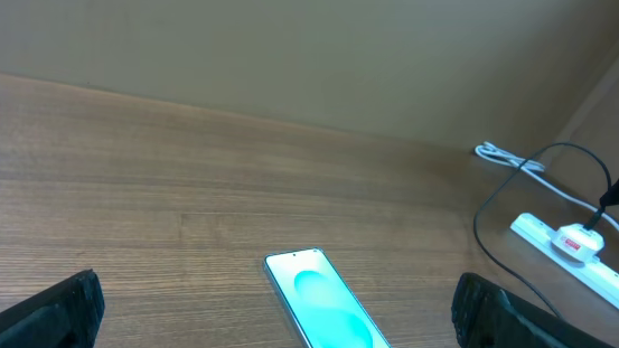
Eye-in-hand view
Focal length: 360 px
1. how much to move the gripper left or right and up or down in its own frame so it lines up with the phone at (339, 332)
Right 1.9 in, down 7.4 in.
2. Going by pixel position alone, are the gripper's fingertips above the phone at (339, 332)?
Yes.
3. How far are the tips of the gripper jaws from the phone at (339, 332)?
Roughly 9.3 in.
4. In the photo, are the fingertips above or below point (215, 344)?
Above.
